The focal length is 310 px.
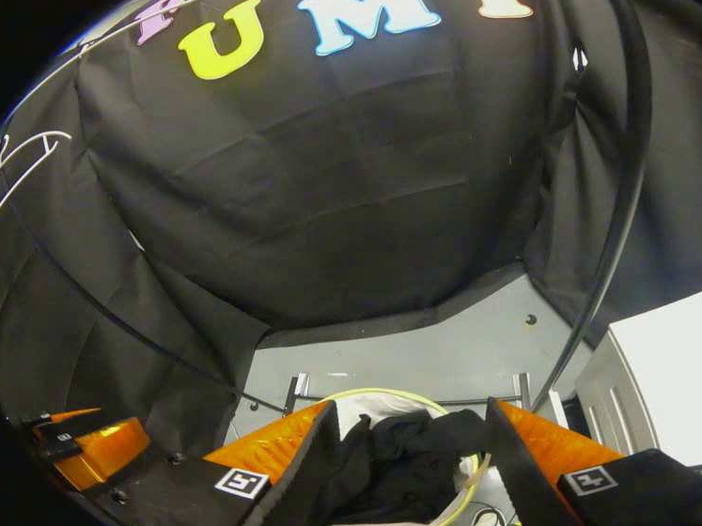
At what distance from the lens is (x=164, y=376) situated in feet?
2.816

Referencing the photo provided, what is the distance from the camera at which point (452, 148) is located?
28.40 inches

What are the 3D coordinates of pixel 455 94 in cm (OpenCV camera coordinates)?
(23.4, -49.1, 61.9)

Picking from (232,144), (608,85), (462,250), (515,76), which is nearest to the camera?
(608,85)

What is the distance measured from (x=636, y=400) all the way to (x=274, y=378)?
1188 millimetres

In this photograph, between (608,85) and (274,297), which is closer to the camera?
(608,85)

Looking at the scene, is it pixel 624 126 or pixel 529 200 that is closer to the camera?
pixel 624 126

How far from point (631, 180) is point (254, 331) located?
1338mm

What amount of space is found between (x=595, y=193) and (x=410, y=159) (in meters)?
0.551

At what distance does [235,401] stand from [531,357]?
118.4cm

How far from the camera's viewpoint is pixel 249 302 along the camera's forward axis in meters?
1.096

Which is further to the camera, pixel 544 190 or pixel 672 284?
pixel 544 190

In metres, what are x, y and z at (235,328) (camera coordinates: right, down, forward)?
(-0.490, 0.292, 1.164)

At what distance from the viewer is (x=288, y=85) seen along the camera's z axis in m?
0.639

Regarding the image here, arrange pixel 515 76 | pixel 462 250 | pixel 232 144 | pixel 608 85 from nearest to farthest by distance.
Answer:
pixel 608 85 < pixel 515 76 < pixel 232 144 < pixel 462 250

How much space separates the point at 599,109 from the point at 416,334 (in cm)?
102.8

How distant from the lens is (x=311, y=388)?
3.356 ft

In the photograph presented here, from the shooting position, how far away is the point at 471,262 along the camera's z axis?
39.18 inches

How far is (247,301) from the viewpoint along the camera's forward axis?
1.088 meters

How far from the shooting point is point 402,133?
70.4cm

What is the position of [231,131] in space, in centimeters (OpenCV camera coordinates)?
(-34.6, -40.4, 71.4)

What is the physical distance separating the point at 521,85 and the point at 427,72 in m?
0.255

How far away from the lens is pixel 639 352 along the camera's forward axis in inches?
8.55
